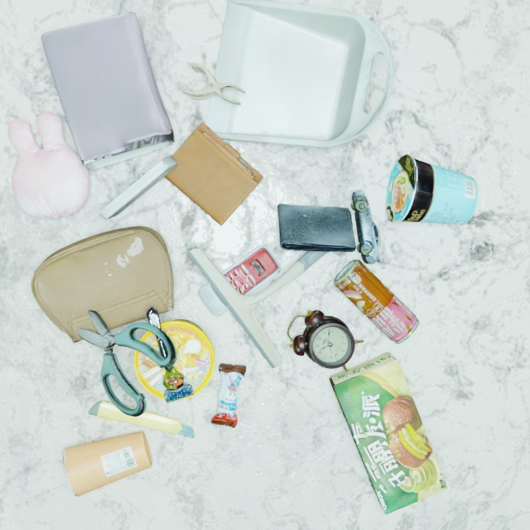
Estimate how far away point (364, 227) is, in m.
1.070
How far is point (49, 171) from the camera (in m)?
1.003
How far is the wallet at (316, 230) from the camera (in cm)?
106.8
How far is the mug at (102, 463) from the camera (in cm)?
106.9
